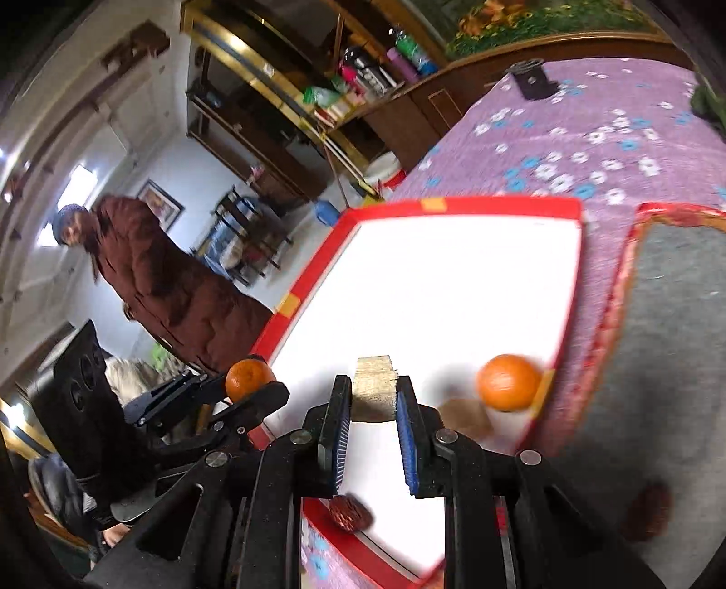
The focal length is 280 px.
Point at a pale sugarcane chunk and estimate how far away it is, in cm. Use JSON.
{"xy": [373, 388], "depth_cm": 11.0}
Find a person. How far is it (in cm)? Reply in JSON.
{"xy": [150, 286], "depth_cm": 66.4}
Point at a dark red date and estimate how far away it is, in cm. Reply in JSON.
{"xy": [350, 512], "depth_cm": 13.8}
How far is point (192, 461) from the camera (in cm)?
11.1
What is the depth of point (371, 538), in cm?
13.0
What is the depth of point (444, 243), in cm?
23.1
